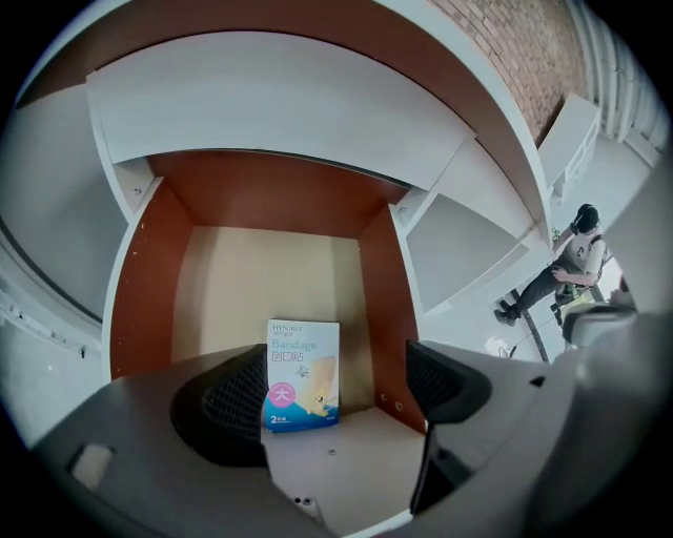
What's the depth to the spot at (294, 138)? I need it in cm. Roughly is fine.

9

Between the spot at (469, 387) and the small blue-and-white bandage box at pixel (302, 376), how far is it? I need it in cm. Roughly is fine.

18

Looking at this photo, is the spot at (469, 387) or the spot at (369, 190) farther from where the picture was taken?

spot at (369, 190)

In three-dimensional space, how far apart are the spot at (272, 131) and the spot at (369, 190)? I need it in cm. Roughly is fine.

12

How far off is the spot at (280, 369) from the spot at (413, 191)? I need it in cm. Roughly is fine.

26

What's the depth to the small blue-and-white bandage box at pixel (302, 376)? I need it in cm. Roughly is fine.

16

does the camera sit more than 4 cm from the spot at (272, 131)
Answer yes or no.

Yes.

